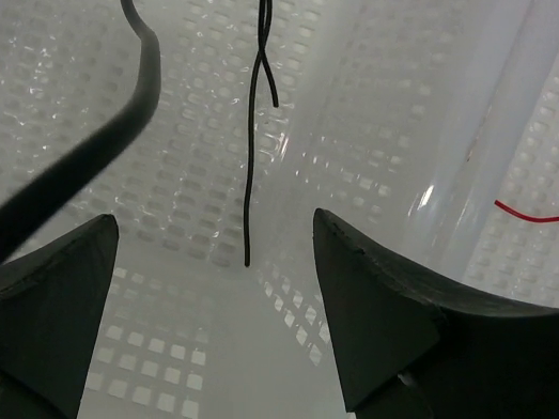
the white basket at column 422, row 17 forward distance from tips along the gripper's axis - 8.3 cm
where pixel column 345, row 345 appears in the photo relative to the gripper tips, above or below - below
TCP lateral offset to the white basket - right 8.9 cm
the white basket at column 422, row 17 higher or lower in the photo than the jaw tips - higher
